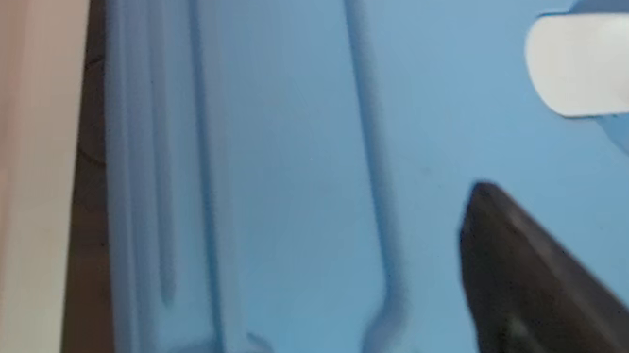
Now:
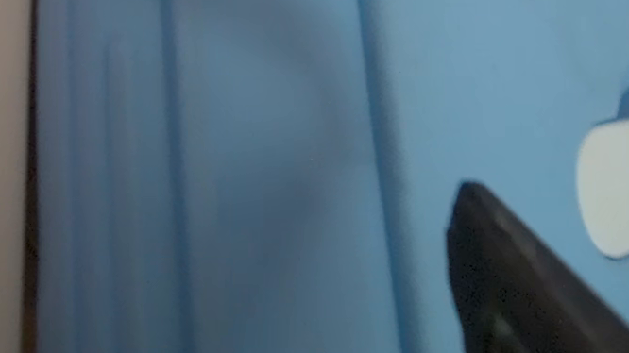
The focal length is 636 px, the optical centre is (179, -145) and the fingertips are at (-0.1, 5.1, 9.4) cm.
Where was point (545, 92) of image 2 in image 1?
out of view
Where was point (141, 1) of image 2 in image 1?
out of view
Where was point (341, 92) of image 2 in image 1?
out of view
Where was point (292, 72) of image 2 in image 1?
out of view
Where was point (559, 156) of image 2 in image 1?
[509, 32]
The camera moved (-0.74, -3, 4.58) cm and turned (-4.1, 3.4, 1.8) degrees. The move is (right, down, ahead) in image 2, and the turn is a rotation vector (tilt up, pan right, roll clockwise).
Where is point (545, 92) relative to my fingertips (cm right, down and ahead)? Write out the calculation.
Match in image 1: out of view, so can't triangulate
Depth by eye: about 13.6 cm
Right of the camera: about 7.9 cm
Down from the camera: about 4.8 cm
Offset = (right, down, depth) - fingertips = (7.9, 4.8, 13.6) - (-0.1, 5.1, 9.4) = (8.0, -0.3, 4.2) cm
Between the fingers? no
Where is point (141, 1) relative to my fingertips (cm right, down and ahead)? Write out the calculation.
Match in image 1: out of view, so can't triangulate
Depth by eye: about 9.6 cm
Right of the camera = (x - centre x) * depth / focal length = (141 - 179) * 9.6 / 636 = -0.6 cm
Down from the camera = (y - centre y) * depth / focal length = (1 - (-145)) * 9.6 / 636 = 2.2 cm
Offset = (right, down, depth) - fingertips = (-0.6, 2.2, 9.6) - (-0.1, 5.1, 9.4) = (-0.5, -2.9, 0.2) cm
Between the fingers? no
